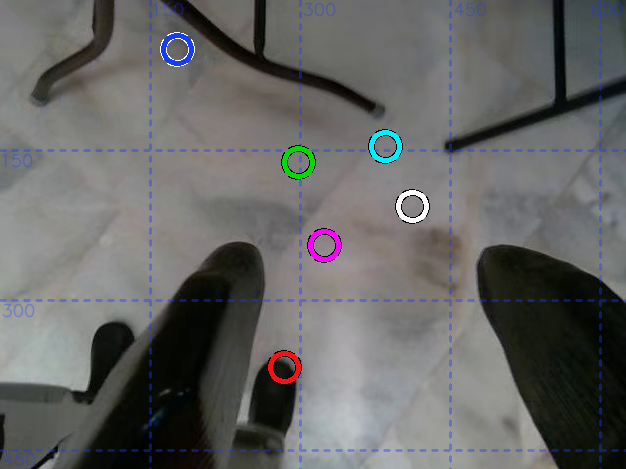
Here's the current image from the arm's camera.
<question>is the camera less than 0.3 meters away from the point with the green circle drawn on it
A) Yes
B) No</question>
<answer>B</answer>
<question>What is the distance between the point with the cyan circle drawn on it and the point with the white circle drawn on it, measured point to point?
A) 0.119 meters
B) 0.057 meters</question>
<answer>A</answer>
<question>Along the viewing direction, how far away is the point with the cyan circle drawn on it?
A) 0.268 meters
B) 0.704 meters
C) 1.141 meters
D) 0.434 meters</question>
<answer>B</answer>
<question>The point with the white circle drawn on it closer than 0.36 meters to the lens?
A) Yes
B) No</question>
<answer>B</answer>
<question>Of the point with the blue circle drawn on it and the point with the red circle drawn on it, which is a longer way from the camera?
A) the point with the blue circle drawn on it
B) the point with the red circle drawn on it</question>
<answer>A</answer>
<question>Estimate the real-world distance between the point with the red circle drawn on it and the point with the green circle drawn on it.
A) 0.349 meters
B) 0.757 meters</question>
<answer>A</answer>
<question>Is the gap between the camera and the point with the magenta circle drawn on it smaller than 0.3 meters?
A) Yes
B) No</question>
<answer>B</answer>
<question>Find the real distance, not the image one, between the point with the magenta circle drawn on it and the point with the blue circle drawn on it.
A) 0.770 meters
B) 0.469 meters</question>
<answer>B</answer>
